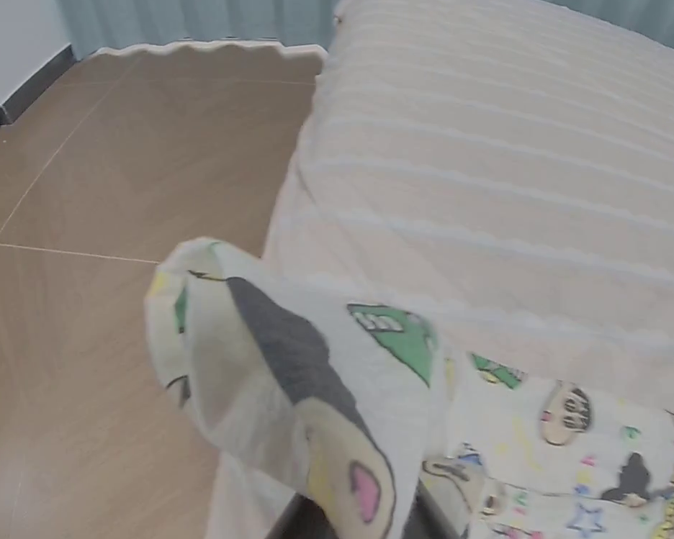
Q: Who's farther from the camera here, the surface at (68,363) or the surface at (250,7)?
A: The surface at (250,7).
Q: What's the depth to the surface at (39,250)? A rough figure will do.
A: ~0.82 m.
Q: What's the distance to the surface at (342,68) from the camera position? A rough figure will do.
A: ~0.53 m.
